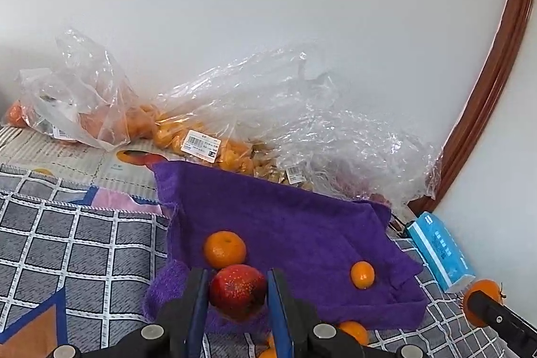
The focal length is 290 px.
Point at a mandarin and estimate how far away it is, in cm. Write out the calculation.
Position in the image: (224, 249)
Edge pixels: (203, 254), (245, 244)
Apparent size = √((245 - 203)² + (254 - 244)²) = 43 px
True size ≈ 4.2 cm
Distance from the camera = focal length × true size / apparent size = 290 × 4.2 / 43 = 28.3 cm
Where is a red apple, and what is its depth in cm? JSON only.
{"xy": [237, 290], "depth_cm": 11.2}
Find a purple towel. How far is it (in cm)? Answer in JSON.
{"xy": [289, 214], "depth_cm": 41.3}
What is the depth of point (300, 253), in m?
0.36
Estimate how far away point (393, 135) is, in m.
0.37
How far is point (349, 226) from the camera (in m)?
0.44
